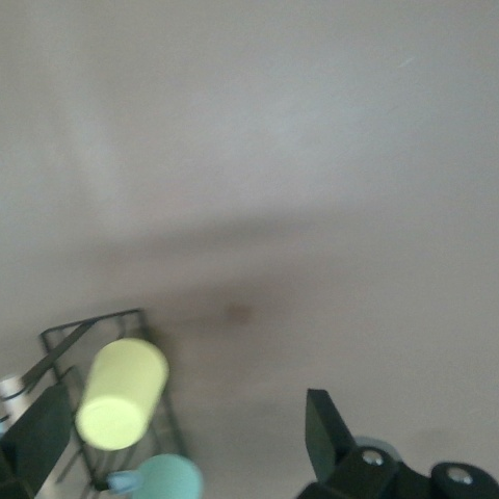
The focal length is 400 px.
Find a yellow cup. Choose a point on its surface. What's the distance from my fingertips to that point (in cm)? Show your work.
Where the fingertips would meet: pixel (191, 397), depth ~ 16.4 cm
Yellow cup: pixel (122, 396), depth ~ 32.7 cm
Ahead = object depth - fingertip depth = 32.7 - 16.4 = 16.3 cm
Right of the fingertips ~ -6.7 cm
Down from the fingertips ~ 5.9 cm
Total distance = sqrt(ahead**2 + right**2 + down**2) = sqrt(16.3**2 + (-6.7)**2 + 5.9**2) = 18.6 cm
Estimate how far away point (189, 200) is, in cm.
45.5
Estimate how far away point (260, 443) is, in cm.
50.3
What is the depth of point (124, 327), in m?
0.489
